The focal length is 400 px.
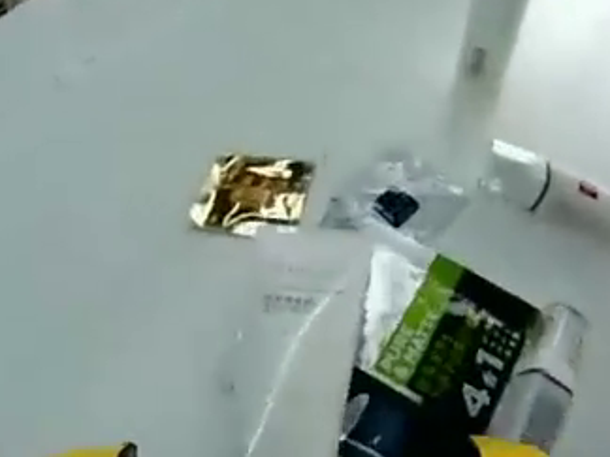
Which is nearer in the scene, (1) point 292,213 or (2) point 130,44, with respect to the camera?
(1) point 292,213

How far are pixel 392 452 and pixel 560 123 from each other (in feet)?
0.97

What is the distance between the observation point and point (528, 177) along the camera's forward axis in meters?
0.22

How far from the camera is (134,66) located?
0.35 m

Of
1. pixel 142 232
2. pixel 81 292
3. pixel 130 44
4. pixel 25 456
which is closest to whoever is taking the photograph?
pixel 25 456

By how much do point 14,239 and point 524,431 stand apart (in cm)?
32.8

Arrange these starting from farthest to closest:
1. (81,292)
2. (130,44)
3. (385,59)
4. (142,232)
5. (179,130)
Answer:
(130,44) > (385,59) > (179,130) > (142,232) > (81,292)

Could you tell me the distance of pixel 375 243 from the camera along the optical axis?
0.22 m

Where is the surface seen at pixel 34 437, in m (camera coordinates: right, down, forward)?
(-0.146, 0.108, 0.156)

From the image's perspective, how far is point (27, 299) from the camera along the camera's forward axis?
0.20m

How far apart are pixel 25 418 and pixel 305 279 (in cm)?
17.5

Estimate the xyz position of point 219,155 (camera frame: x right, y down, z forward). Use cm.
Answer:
(-5.7, -5.1, 26.4)

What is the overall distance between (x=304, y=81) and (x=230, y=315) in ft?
0.67

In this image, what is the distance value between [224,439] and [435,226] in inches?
6.37

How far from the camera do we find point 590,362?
0.17m

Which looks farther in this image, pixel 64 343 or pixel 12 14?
pixel 12 14

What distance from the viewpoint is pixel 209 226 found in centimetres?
22.9

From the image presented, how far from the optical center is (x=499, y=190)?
239 mm

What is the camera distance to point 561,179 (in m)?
0.21

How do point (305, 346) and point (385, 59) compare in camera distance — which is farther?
point (385, 59)

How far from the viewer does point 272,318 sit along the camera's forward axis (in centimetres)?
17.1

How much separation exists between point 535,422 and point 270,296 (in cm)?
13.1

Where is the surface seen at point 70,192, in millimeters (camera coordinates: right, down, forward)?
(-170, -31, 254)
